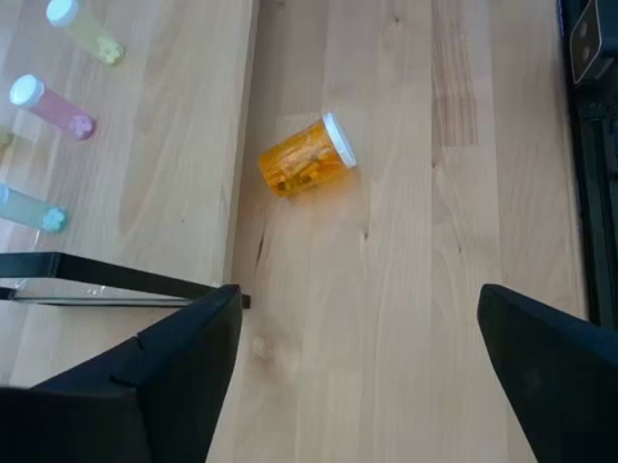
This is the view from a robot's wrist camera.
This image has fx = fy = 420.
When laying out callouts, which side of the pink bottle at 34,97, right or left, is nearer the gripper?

right

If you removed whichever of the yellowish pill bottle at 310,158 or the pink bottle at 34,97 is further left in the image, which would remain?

the yellowish pill bottle

